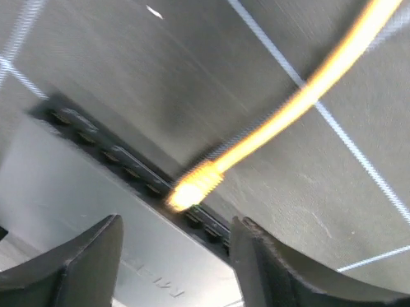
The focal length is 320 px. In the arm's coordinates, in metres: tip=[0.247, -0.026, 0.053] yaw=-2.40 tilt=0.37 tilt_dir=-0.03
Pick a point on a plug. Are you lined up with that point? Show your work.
Plug: pixel (194, 189)
Where the gripper would land: (190, 191)
Offset right in the picture ~ 0.002 m
Offset up in the picture ~ 0.002 m
Picture right, in the arm's axes = (cos(yaw), sin(yaw)) = (cos(-2.40), sin(-2.40)) = (-0.737, -0.675)
Picture up, in the arm's axes = (-sin(yaw), cos(yaw)) = (0.675, -0.737)
Move = offset right * picture right + offset up * picture up = 0.002 * (-0.737, -0.675) + 0.002 * (0.675, -0.737) = (0.000, -0.003) m
Goal = tip + move = (0.247, -0.026) + (0.000, -0.003) = (0.247, -0.029) m
Distance to move = sqrt(0.000**2 + (-0.003)**2) = 0.003 m
Lined up (within 0.02 m)? 0.003 < 0.02, so yes
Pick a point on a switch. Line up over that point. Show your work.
Switch: pixel (84, 201)
Where the gripper would land: (190, 191)
Offset right in the picture ~ -0.058 m
Offset up in the picture ~ -0.011 m
Picture right, in the arm's axes = (cos(yaw), sin(yaw)) = (cos(-2.40), sin(-2.40)) = (-0.737, -0.675)
Picture up, in the arm's axes = (-sin(yaw), cos(yaw)) = (0.675, -0.737)
Move = offset right * picture right + offset up * picture up = -0.058 * (-0.737, -0.675) + (-0.011) * (0.675, -0.737) = (0.035, 0.047) m
Goal = tip + move = (0.247, -0.026) + (0.035, 0.047) = (0.282, 0.021) m
Distance to move = sqrt(0.035**2 + 0.047**2) = 0.059 m
Lined up to begin with (within 0.02 m)? 0.059 >= 0.02, so no
